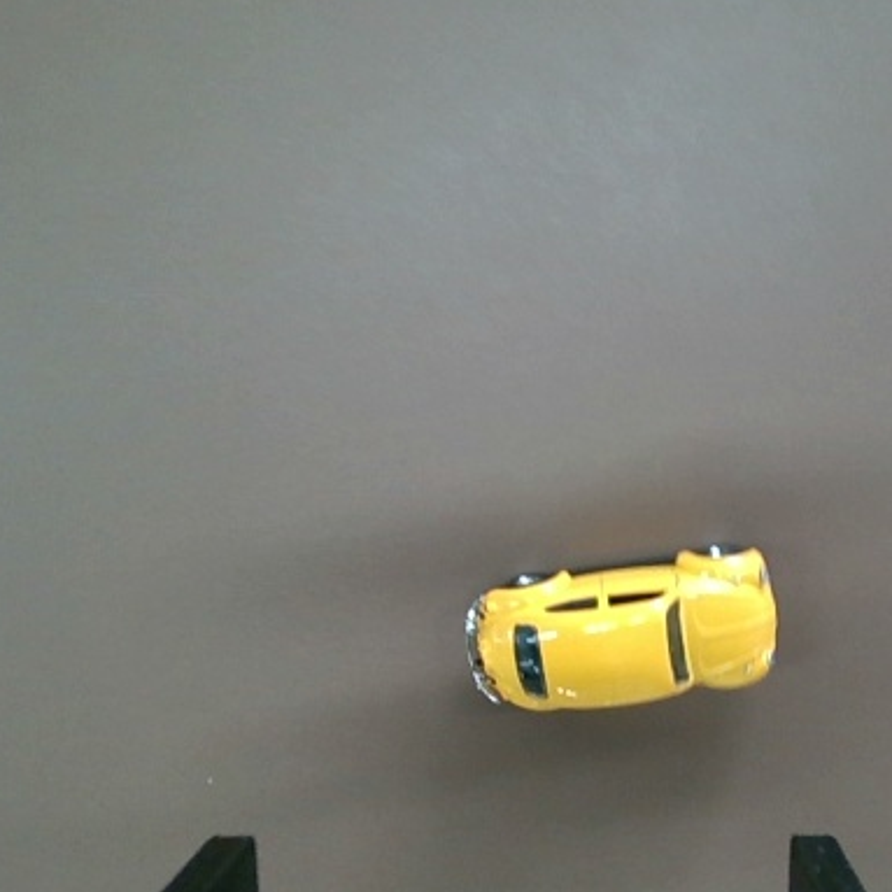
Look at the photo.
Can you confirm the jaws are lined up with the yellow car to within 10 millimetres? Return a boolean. False
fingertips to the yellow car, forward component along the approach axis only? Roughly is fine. 135 millimetres
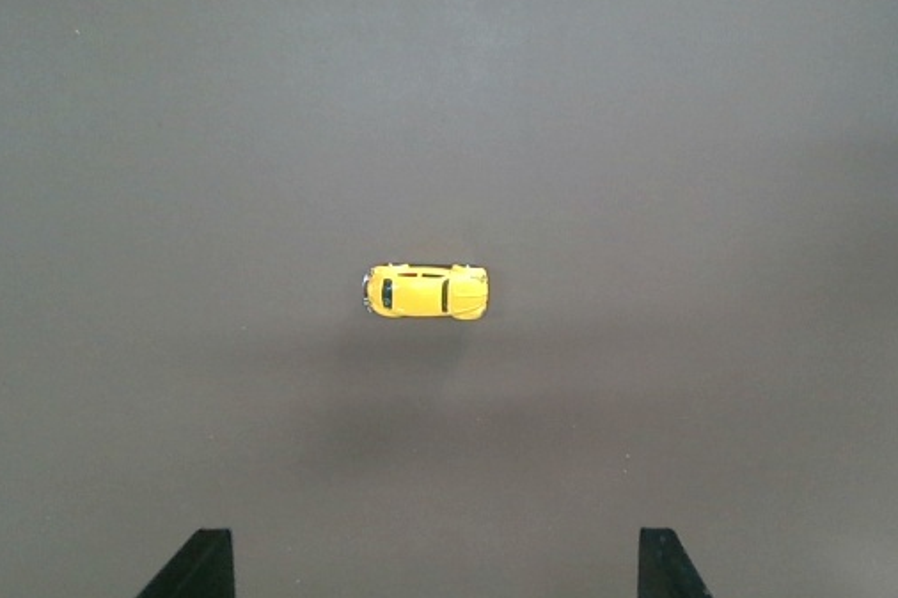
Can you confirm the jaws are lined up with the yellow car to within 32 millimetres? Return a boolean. False
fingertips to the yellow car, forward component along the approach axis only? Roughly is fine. 430 millimetres
